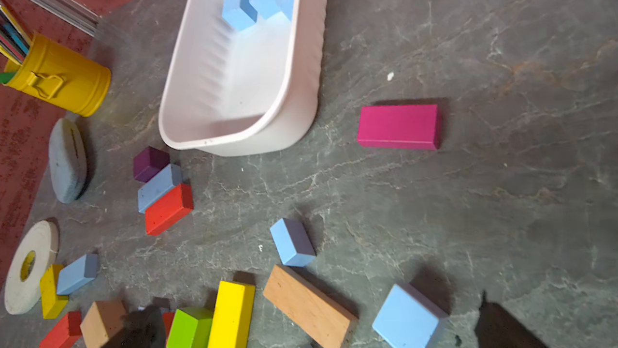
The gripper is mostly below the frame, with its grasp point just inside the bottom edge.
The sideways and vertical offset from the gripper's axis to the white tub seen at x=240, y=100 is 3.5 inches left and 1.5 inches down.
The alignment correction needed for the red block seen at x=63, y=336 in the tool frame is 11.8 inches left and 10.8 inches down.
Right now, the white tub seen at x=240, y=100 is 12.0 inches from the gripper tips.
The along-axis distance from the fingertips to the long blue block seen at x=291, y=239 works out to 5.0 inches.
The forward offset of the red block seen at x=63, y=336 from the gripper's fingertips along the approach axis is 7.2 inches.
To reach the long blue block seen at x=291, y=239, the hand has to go left.
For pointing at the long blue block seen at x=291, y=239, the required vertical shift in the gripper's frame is down.
